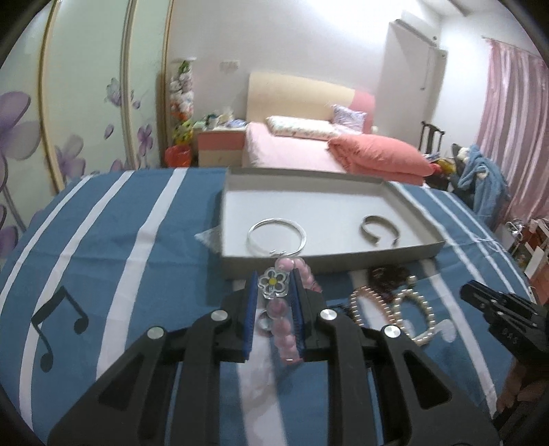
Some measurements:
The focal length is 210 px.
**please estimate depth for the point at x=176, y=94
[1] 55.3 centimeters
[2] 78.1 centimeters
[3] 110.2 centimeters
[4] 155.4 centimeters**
[4]

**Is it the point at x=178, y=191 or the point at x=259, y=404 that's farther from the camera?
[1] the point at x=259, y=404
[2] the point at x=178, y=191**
[2]

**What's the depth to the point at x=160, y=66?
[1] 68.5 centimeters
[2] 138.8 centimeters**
[2]

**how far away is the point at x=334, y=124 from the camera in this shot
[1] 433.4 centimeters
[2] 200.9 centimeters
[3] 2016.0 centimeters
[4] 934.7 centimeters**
[2]

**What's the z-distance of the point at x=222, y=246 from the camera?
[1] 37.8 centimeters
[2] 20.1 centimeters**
[2]

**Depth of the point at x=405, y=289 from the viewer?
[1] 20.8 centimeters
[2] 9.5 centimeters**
[1]

